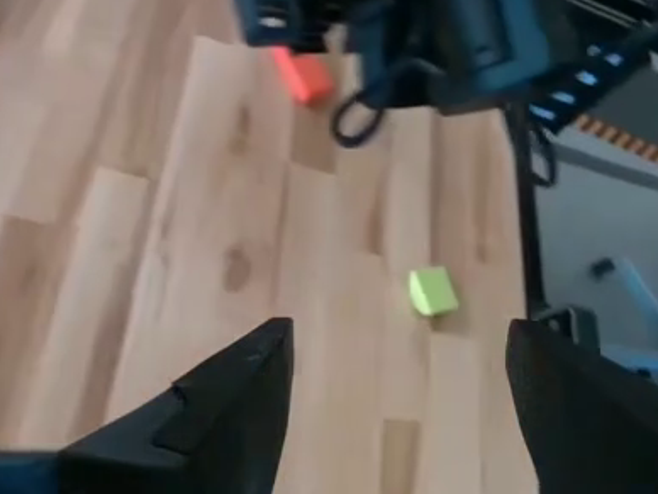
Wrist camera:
Input: What is the two-direction offset between the gripper axis and the orange block at (306, 75)? Measure in centimeters. Answer in JSON. Positive means right and down.
Output: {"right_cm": -5.8, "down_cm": -3.6}
Input: Quick one: lateral offset from the jaws to the yellow-green block at (433, 297)? Measure in centimeters. Answer in JSON. Count right as positive.
Output: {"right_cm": 4.5}
Input: 90 cm forward along the gripper axis — would that still leave it short of the orange block at (306, 75)? Answer in JSON.
Output: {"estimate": false}
